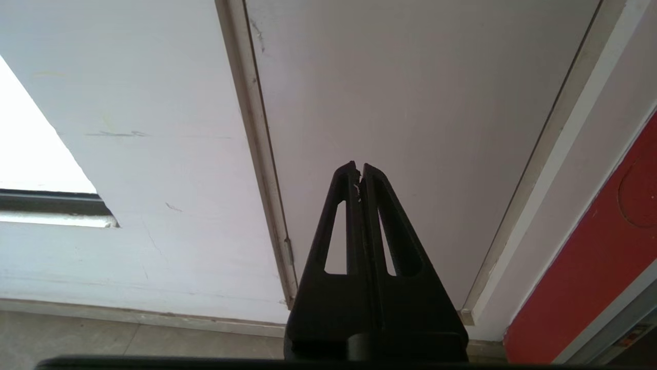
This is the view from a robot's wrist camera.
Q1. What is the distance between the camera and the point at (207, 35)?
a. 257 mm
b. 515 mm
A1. b. 515 mm

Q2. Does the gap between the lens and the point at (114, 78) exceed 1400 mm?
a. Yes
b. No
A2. b. No

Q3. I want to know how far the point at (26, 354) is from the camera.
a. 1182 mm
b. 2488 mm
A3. a. 1182 mm

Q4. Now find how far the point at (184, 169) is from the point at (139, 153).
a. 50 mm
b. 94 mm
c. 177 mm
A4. b. 94 mm

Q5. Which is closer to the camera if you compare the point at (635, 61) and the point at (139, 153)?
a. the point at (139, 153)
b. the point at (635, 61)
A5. b. the point at (635, 61)

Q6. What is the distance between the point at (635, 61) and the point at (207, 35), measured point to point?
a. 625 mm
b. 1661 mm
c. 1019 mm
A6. a. 625 mm

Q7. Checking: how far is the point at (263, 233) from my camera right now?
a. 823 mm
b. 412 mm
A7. a. 823 mm

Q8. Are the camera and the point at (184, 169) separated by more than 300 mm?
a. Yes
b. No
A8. a. Yes

